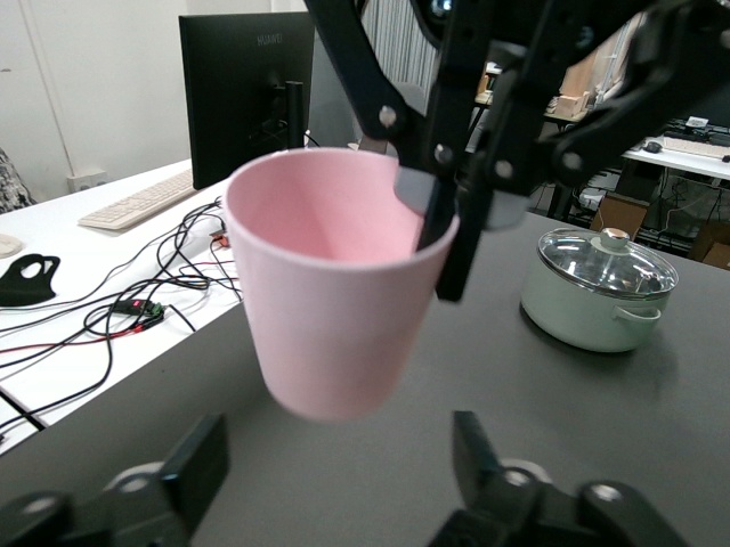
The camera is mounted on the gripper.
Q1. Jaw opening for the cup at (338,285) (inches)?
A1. 3.0 in

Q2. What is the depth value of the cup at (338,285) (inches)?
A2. 5.4 in

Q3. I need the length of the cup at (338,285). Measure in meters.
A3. 0.113 m

